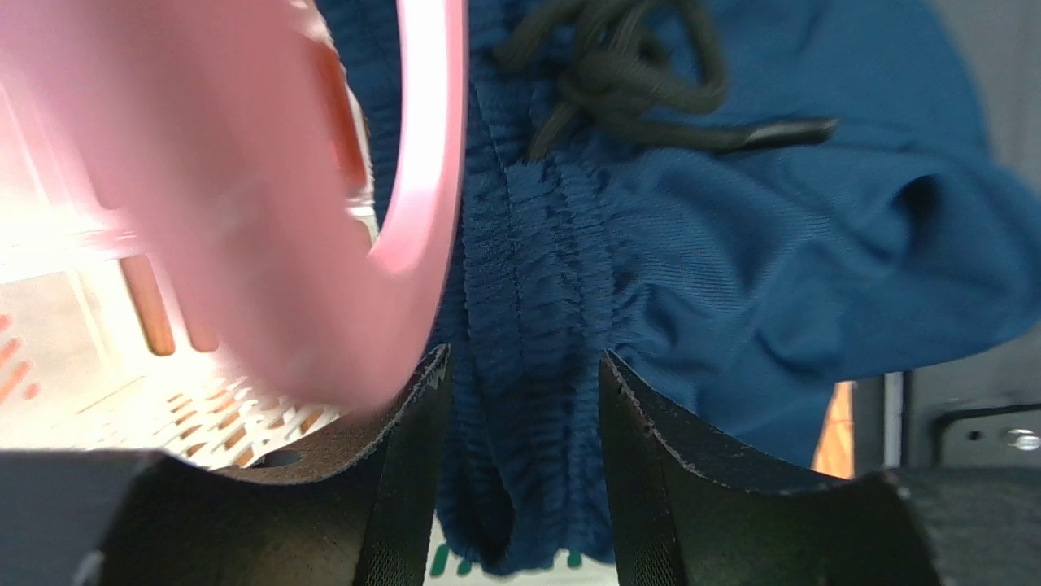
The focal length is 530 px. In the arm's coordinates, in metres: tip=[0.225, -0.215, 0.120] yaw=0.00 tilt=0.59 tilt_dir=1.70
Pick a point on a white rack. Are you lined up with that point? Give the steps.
White rack: at (74, 281)
Where the gripper would land: (525, 365)
Offset right in the image: about -0.230 m
Offset up in the image: about -0.007 m (as if seen from straight overhead; perspective puts the point's pixel above the landing spot)
Image right, in the arm's axes = (cos(yaw), sin(yaw)) = (cos(0.00), sin(0.00)) = (1.000, 0.000)
Image up, in the arm's axes = (-sin(yaw), cos(yaw)) = (0.000, 1.000)
Move = offset right * image right + offset up * image up = -0.230 * (1.000, 0.000) + (-0.007) * (0.000, 1.000) = (-0.230, -0.007) m
Goal = tip + move = (0.225, -0.215) + (-0.230, -0.007) = (-0.005, -0.222) m
Length of the move = sqrt((-0.230)^2 + (-0.007)^2) = 0.230 m
Lined up (within 0.02 m)? 0.230 >= 0.02, so no
